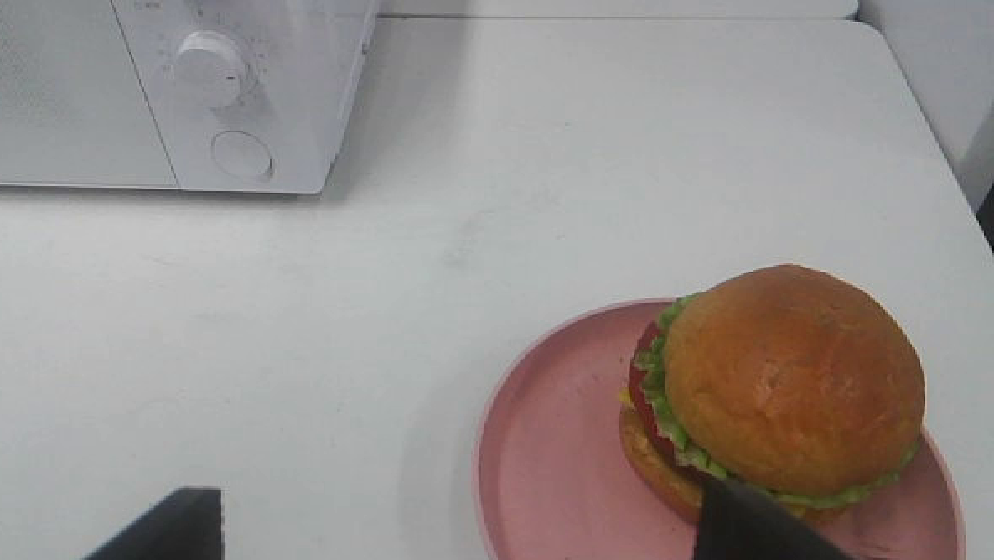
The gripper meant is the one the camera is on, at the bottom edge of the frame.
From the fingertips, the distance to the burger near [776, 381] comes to 8.8 inches.
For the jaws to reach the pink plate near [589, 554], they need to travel 2.5 inches to the right, 6.2 inches down and 8.4 inches forward.
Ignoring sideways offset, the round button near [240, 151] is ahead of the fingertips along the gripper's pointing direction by 16.1 inches.
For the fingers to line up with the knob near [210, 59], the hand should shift 4.8 inches to the left.
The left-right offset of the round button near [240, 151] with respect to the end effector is 4.8 inches to the left.
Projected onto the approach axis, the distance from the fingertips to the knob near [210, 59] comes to 14.3 inches.
